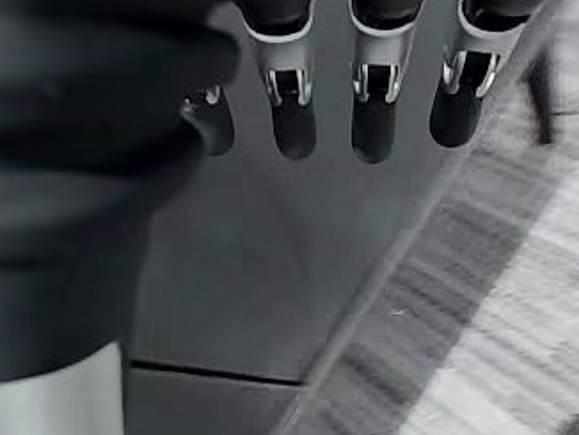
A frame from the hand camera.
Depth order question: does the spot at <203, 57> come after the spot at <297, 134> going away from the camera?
No
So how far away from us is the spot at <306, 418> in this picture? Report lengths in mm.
Approximately 647 mm
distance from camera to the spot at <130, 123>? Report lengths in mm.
Approximately 61 mm
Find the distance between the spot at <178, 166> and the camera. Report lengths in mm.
Approximately 69 mm
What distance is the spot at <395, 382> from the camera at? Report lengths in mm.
Approximately 607 mm
